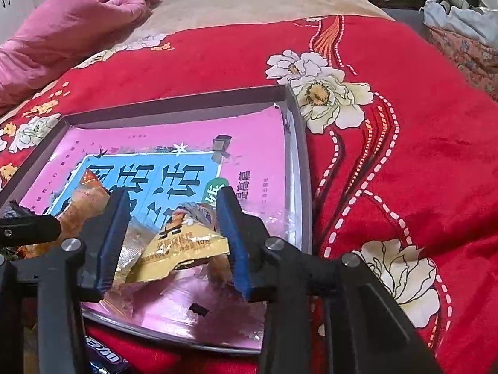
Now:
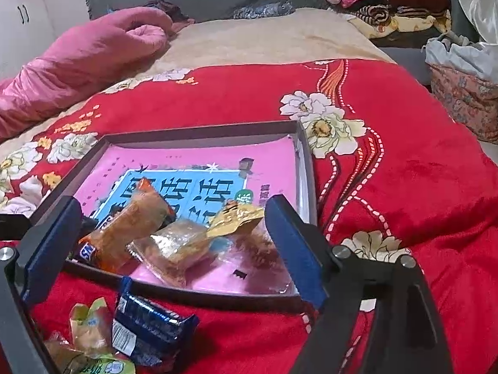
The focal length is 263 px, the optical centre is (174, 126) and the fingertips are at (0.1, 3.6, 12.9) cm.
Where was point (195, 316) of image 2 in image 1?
[133, 368]
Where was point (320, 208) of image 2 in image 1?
[318, 207]
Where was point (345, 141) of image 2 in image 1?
[348, 110]
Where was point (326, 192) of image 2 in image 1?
[326, 183]
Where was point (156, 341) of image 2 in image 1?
out of view
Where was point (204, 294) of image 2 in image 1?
[154, 331]
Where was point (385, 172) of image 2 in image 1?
[403, 153]
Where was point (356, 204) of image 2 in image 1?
[368, 202]
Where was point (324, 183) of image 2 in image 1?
[322, 170]
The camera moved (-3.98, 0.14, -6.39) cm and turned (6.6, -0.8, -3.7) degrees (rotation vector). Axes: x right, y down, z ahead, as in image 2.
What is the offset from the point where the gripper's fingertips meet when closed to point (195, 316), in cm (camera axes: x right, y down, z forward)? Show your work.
Match in image 1: (133, 368)
Lens distortion: too large to triangulate
Depth ≈ 13.3 cm
Right of the camera ≈ 1.3 cm
Down from the camera ≈ 11.9 cm
From the fingertips = (right, down, depth) − fingertips = (1.3, 11.9, 13.3) − (0.1, 3.6, 12.9) = (1.2, 8.3, 0.4) cm
Would closing now pinch that exact spot? no
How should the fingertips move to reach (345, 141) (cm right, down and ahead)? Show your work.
Match in image 1: (348, 110)
Lens distortion: too large to triangulate
Depth ≈ 27.3 cm
Right of the camera ≈ 21.0 cm
Down from the camera ≈ 1.8 cm
From the fingertips = (right, down, depth) − fingertips = (21.0, 1.8, 27.3) − (0.1, 3.6, 12.9) = (20.9, -1.8, 14.4) cm
Would closing now pinch that exact spot? no
